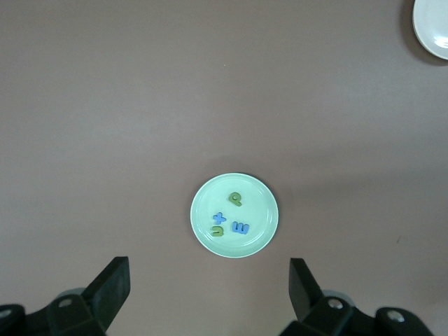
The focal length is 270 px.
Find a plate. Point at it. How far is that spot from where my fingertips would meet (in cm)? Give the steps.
Where the fingertips would meet: at (209, 273), depth ≈ 16.4 cm
Plate: at (234, 215), depth ≈ 63.7 cm
Ahead = object depth - fingertip depth = 63.7 - 16.4 = 47.3 cm
Right of the fingertips ≈ 2.9 cm
Down from the fingertips ≈ 4.1 cm
Straight-line distance = sqrt(ahead^2 + right^2 + down^2) = sqrt(47.3^2 + 2.9^2 + 4.1^2) = 47.6 cm
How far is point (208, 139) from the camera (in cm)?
61.9
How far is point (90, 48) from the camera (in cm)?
60.1
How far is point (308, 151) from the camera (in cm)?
61.4
